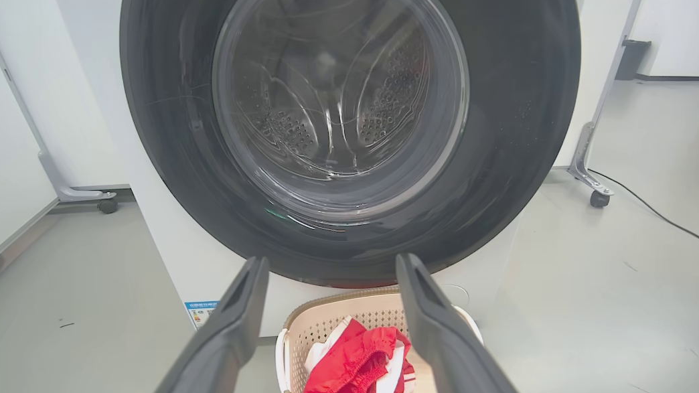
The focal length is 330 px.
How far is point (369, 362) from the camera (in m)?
0.446
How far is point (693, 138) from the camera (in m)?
1.486
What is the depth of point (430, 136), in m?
0.437
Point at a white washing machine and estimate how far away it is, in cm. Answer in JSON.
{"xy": [337, 104], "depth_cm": 45.1}
